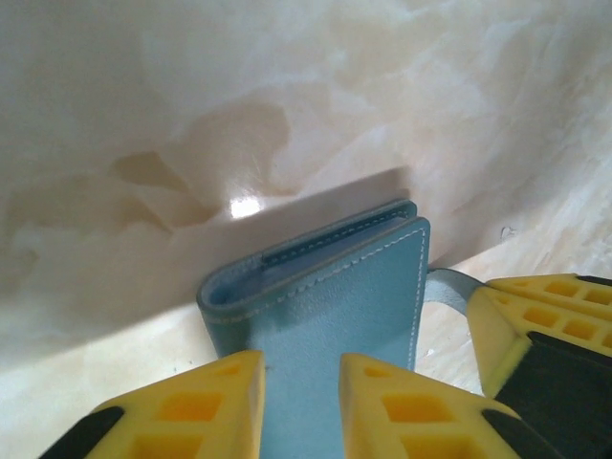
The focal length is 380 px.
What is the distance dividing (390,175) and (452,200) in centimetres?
4.2

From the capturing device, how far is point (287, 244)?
0.108m

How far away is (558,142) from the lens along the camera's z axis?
0.565 feet

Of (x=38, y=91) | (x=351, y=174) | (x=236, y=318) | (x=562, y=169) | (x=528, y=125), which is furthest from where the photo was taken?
(x=562, y=169)

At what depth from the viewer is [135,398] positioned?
0.067 meters

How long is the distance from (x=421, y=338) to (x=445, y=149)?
11.0 centimetres

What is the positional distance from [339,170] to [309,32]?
0.038 metres

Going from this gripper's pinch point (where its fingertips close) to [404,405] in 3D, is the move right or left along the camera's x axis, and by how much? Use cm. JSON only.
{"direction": "right", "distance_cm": 1.9}

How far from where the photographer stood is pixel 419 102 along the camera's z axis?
11.1cm

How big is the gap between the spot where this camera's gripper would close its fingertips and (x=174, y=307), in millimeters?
37

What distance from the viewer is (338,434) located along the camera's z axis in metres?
0.142

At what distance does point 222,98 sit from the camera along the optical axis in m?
0.079

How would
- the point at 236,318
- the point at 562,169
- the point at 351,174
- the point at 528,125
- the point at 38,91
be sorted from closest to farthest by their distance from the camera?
1. the point at 38,91
2. the point at 236,318
3. the point at 351,174
4. the point at 528,125
5. the point at 562,169

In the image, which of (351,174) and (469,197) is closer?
(351,174)

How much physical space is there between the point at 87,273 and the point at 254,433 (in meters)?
0.050

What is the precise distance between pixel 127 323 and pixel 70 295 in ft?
0.054

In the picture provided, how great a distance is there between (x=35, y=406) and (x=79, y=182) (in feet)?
0.198

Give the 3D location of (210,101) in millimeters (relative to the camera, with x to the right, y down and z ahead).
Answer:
(-19, -27, 78)

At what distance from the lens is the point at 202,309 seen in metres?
0.093

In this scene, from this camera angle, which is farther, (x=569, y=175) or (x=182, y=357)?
(x=569, y=175)

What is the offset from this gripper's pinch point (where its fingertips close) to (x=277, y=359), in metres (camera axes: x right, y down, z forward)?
(-0.007, 0.000, 0.009)

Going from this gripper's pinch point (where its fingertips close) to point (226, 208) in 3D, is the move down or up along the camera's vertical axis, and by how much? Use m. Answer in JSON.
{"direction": "up", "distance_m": 0.040}

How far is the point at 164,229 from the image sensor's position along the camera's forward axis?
0.285 ft

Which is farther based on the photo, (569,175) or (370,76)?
(569,175)

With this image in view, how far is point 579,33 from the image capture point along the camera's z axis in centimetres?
13.8

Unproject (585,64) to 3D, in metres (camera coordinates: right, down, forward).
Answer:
(0.116, -0.068, 0.151)

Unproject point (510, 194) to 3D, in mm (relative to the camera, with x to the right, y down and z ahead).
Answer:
(96, -17, 171)
